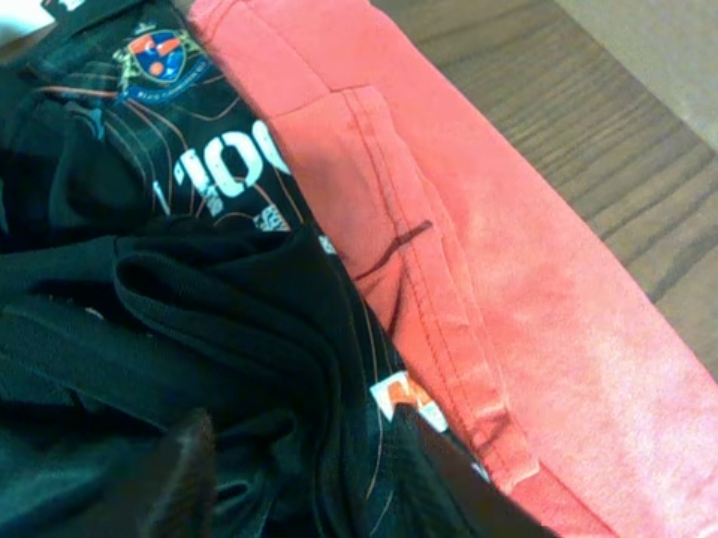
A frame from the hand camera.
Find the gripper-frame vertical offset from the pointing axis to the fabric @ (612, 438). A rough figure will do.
Down by 0.07 m.
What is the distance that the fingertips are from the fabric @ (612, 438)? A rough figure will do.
About 0.16 m.
